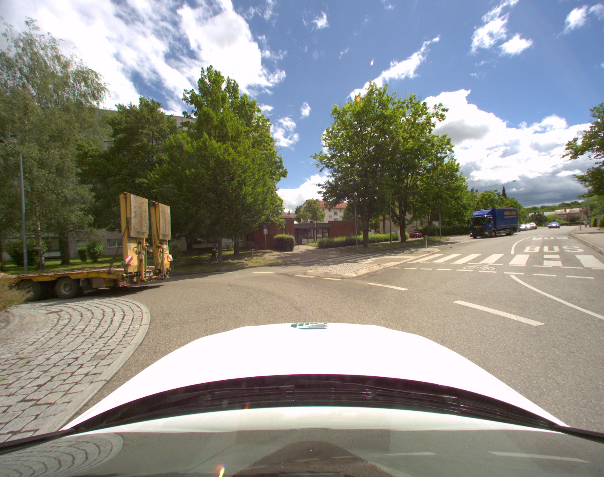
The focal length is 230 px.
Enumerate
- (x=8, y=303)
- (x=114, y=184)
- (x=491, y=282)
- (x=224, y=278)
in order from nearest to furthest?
1. (x=8, y=303)
2. (x=491, y=282)
3. (x=224, y=278)
4. (x=114, y=184)

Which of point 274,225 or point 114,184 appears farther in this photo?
point 274,225

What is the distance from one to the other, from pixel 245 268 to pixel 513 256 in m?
14.7

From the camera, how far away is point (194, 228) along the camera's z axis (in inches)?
580

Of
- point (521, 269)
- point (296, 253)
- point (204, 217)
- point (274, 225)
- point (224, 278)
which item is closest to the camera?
point (521, 269)

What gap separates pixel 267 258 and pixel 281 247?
7548 millimetres

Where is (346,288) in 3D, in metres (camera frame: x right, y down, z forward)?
(1.25, 1.55, 6.93)

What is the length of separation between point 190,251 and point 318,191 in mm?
21098

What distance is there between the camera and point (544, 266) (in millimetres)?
8370

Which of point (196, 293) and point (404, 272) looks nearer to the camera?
point (196, 293)

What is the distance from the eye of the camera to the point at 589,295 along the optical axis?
193 inches

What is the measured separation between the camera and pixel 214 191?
1545 centimetres

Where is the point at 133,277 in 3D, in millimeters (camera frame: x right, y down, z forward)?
(-6024, 1373, 7893)

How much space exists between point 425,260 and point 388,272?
13.7 ft

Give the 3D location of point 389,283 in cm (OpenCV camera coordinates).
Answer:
(266, 146, 727)

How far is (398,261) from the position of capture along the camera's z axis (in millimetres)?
12752

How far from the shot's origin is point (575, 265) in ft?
26.5

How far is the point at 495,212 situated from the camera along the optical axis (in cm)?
3126

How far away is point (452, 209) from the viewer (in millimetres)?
45452

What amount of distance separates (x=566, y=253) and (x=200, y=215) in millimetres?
19350

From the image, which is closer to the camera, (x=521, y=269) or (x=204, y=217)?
(x=521, y=269)

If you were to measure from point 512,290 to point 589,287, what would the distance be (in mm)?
1711

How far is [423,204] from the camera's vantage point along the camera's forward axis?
26853 mm
